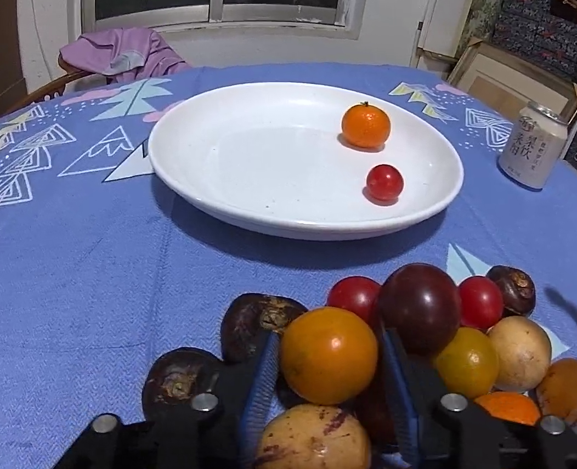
1. i need the depth for the point at 276,148
29.7 centimetres.
2. Where along the depth axis is the point at 72,151, counting from the camera?
30.0 centimetres.
3. Quick one: depth of the point at 361,254?
21.4 centimetres.
4. Estimate the camera's range to the point at 485,376.
11.9 centimetres.
5. How much more depth does the point at 206,275 have than the point at 130,369?
4.8 centimetres.
6. Estimate how far from the lens the point at 127,429 is.
6.8 centimetres.
